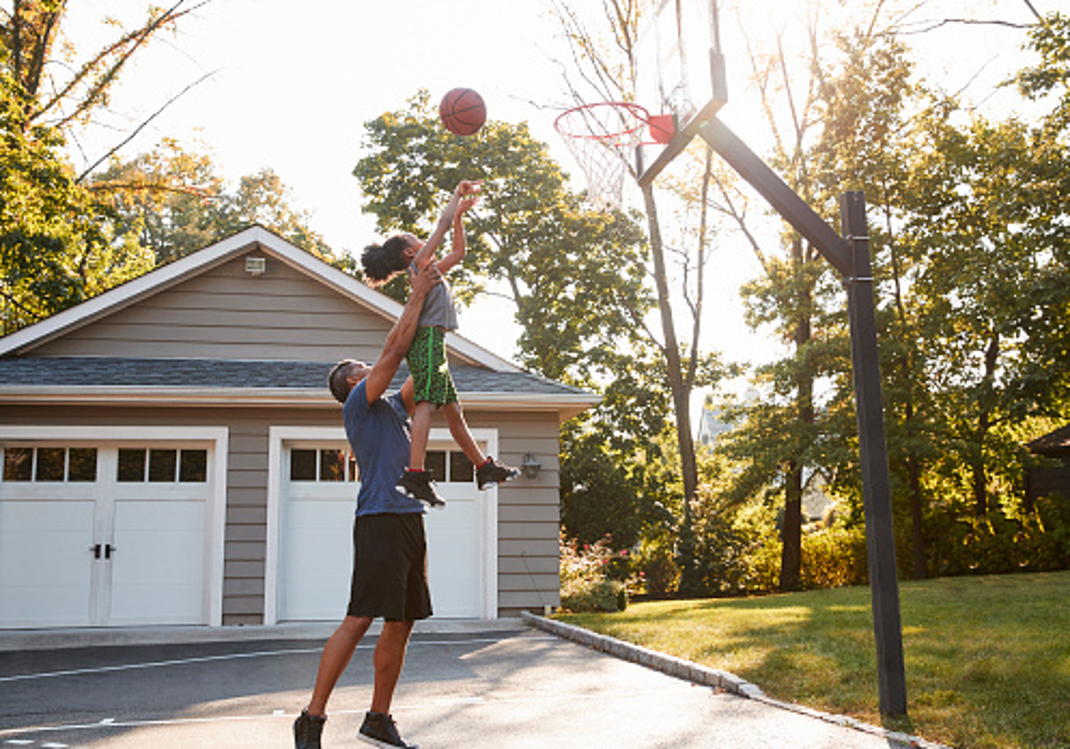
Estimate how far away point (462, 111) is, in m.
5.184
